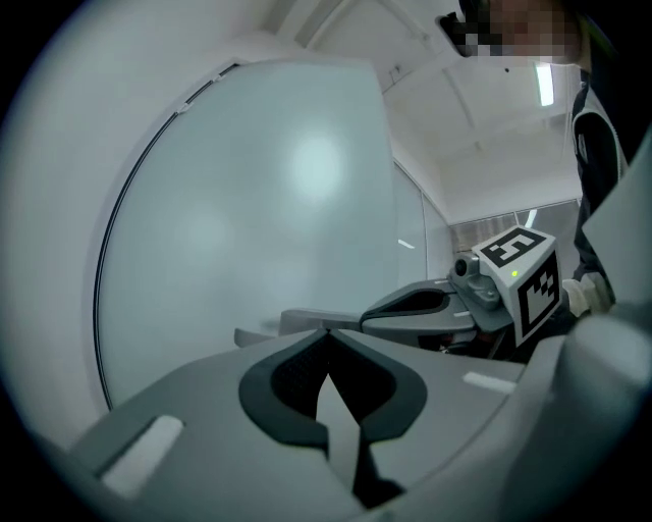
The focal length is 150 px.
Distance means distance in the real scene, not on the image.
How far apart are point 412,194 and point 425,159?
127.6 centimetres

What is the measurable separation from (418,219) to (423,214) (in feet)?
0.64

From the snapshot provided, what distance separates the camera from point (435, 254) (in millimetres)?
1587

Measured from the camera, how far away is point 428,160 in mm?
2041

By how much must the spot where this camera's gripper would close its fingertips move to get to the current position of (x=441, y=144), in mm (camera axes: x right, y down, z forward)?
(2013, -2068, 1843)

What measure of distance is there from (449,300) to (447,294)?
1.1 cm

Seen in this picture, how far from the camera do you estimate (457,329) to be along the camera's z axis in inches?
3.99

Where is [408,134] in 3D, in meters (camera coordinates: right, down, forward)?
(1.163, -1.786, 1.693)

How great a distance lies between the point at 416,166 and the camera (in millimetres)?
1592

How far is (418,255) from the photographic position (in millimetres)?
1288

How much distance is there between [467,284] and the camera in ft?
0.40

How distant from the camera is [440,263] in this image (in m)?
1.69

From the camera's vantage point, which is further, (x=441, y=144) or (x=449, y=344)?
(x=441, y=144)

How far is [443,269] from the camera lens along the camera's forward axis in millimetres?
1751

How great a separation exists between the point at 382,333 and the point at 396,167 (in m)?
1.58

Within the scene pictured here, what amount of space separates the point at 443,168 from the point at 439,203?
3.766 ft

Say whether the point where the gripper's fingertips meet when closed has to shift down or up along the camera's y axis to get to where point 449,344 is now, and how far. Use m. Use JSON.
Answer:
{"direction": "down", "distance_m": 0.023}

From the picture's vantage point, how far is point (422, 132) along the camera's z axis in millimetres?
1843

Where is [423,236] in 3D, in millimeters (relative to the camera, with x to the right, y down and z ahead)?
(981, -229, 1406)

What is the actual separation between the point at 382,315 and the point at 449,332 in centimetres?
6.4

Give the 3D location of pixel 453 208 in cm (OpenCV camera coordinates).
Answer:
(221.5, -87.3, 216.4)
